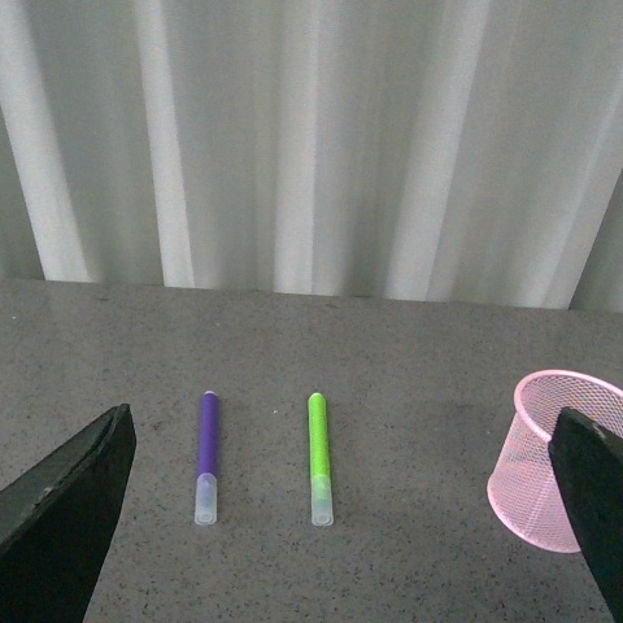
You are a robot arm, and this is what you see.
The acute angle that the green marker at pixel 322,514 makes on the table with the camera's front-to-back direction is 4 degrees.
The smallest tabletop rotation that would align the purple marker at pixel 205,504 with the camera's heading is 11 degrees.
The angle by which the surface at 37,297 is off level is 0 degrees.
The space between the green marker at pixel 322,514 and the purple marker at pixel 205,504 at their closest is 2.7 inches.
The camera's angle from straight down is 59 degrees.
